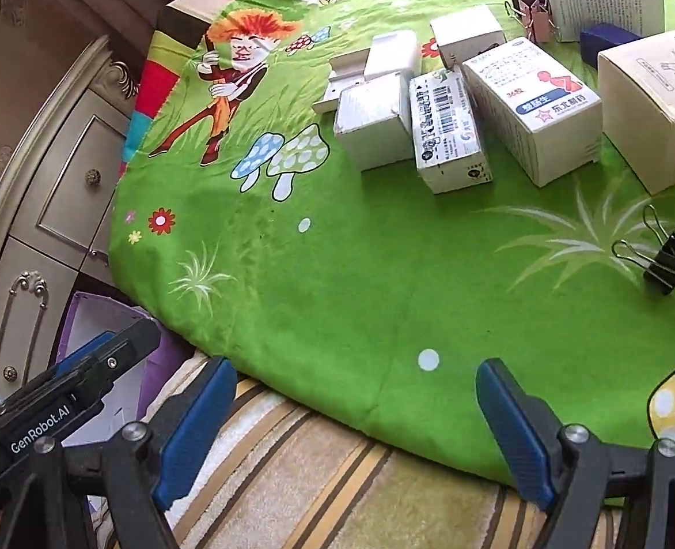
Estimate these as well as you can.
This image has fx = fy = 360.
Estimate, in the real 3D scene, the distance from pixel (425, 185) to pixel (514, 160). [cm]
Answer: Somewhere around 5.0 cm.
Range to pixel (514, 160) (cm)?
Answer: That's 16.0 cm.
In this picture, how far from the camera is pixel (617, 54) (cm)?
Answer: 9.3 cm, roughly.
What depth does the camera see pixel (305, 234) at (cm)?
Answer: Maybe 21.2 cm.
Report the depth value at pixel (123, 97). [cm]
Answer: I'd say 48.7 cm.
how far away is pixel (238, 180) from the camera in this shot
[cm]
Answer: Around 27.4 cm.
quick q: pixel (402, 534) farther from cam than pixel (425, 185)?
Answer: no
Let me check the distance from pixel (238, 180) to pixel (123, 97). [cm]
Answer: Close to 43.7 cm.
